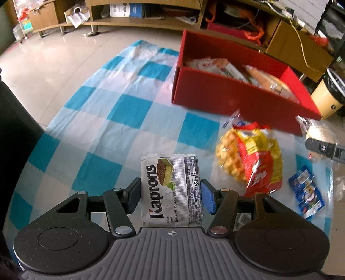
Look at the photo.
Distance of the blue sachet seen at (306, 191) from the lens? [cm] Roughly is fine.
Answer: 19
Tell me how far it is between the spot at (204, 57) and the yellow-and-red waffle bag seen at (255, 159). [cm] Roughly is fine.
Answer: 27
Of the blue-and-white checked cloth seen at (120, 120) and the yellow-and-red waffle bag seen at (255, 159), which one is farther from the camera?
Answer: blue-and-white checked cloth
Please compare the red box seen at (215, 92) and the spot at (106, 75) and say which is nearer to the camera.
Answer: red box seen at (215, 92)
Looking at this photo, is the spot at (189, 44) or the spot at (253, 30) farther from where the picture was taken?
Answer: spot at (253, 30)
